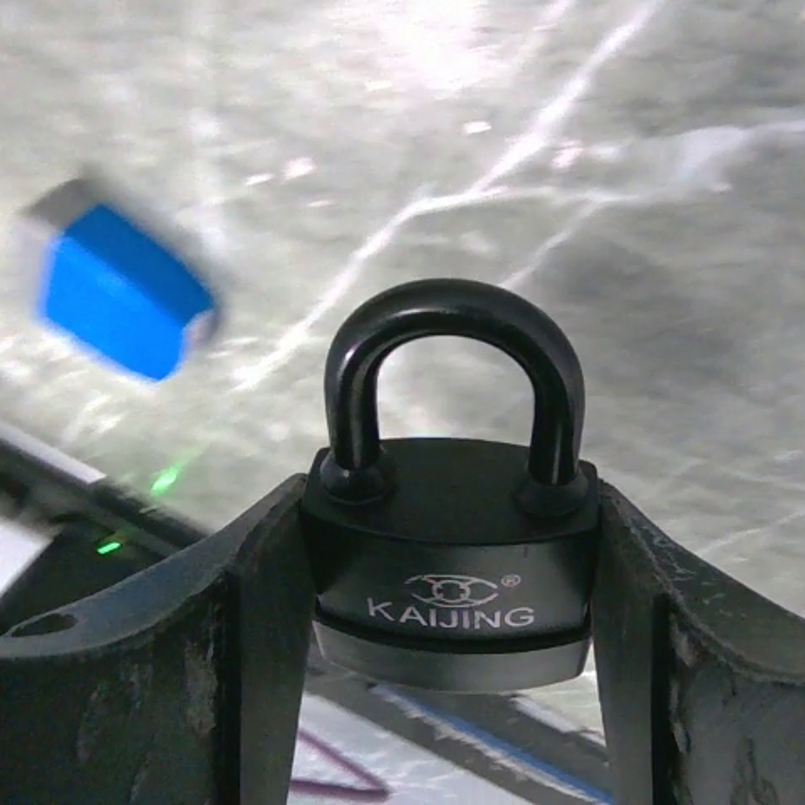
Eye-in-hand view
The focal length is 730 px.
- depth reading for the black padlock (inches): 4.8
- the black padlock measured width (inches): 2.0
